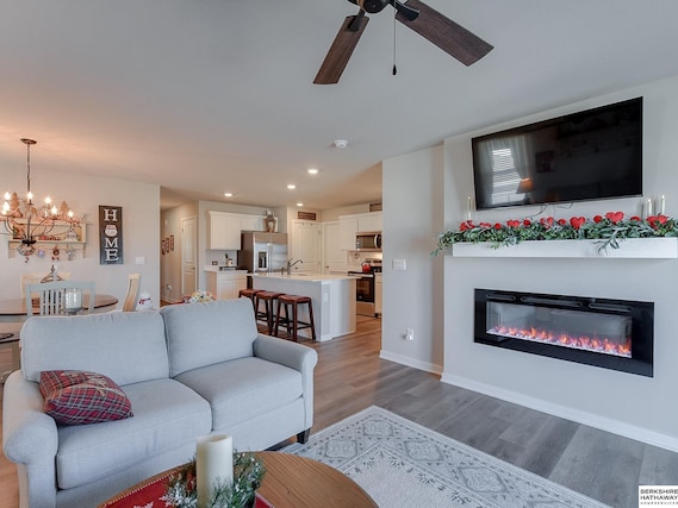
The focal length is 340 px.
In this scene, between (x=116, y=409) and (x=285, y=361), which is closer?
(x=116, y=409)

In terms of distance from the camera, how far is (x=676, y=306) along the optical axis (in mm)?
2259

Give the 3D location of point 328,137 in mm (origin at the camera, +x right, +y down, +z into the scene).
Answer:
(-107, -1172, 3409)

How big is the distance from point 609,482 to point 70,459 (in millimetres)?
2745

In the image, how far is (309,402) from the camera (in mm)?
2311

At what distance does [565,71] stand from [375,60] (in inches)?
49.3

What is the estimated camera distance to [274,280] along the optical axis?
5889 mm

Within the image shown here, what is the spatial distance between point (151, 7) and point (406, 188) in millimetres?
2913

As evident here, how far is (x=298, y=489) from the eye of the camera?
119 centimetres

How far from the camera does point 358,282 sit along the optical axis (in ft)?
23.7

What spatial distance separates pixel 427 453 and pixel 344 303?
127 inches

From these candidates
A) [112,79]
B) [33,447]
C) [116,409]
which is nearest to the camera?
[33,447]

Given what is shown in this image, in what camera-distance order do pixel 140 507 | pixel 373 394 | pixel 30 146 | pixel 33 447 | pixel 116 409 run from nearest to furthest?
1. pixel 140 507
2. pixel 33 447
3. pixel 116 409
4. pixel 373 394
5. pixel 30 146

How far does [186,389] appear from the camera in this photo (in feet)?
6.59

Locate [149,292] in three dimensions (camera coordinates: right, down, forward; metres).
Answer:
(-3.15, 0.64, 5.67)

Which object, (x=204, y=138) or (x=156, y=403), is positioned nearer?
(x=156, y=403)

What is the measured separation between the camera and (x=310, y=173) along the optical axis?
486 centimetres

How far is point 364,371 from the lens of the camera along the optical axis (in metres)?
3.69

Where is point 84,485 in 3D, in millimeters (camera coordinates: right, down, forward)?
(-1092, 997, 1465)

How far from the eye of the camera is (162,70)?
220cm

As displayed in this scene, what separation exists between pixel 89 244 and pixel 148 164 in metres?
1.77

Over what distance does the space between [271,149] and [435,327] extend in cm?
270

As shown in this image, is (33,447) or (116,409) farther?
(116,409)
